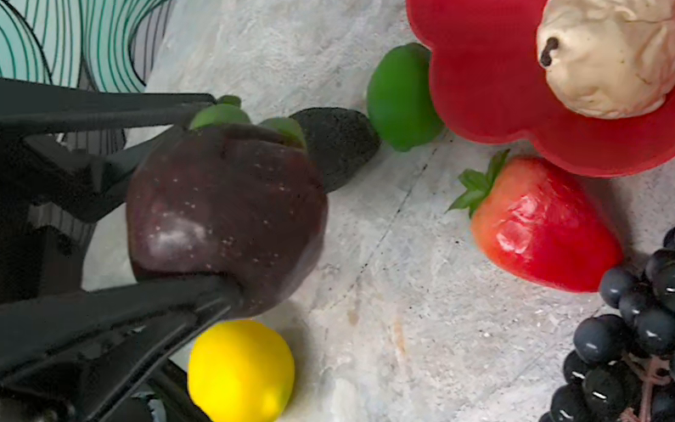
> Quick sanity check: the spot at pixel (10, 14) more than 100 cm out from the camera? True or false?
false
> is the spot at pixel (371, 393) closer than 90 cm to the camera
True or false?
true
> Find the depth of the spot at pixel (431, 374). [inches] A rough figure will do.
13 in
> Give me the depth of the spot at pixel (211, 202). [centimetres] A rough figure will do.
16 cm
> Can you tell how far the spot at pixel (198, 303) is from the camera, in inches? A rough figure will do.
7 in
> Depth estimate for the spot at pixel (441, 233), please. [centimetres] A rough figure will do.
36 cm
